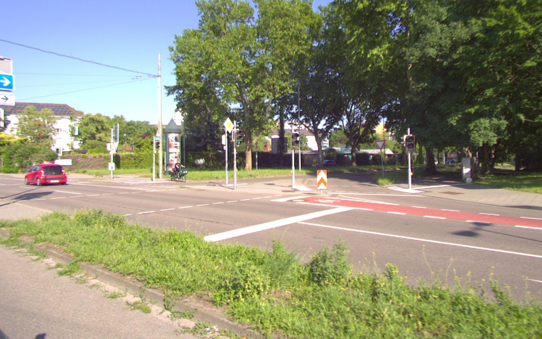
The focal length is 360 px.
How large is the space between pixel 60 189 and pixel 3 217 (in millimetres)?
12749

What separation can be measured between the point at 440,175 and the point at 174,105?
27688 mm

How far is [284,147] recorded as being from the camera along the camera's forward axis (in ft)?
211

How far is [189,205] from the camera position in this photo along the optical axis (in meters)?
12.4

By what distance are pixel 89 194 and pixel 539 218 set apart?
17719mm

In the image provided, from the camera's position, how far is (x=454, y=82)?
20792 millimetres

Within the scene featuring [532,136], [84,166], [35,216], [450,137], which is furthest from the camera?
[84,166]

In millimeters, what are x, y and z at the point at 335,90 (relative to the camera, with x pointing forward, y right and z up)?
(43836, 7938, 9485)

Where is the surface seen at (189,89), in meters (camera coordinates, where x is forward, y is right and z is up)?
(39.17, -8.96, 8.62)

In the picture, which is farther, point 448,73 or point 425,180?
point 425,180

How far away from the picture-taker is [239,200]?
557 inches

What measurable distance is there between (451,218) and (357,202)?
3.88 metres

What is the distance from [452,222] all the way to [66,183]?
2204cm

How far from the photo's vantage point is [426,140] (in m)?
23.9

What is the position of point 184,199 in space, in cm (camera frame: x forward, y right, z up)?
(1457, -350, -118)

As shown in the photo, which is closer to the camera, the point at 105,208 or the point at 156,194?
the point at 105,208

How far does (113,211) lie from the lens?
1090cm

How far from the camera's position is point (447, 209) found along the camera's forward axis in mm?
11391

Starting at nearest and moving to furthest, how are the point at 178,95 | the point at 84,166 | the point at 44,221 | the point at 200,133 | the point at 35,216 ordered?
the point at 44,221
the point at 35,216
the point at 178,95
the point at 84,166
the point at 200,133

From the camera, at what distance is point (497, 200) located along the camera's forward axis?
14.2 m

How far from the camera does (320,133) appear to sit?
46.6 meters

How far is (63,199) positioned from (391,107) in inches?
1999

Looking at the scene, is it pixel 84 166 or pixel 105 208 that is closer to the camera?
pixel 105 208
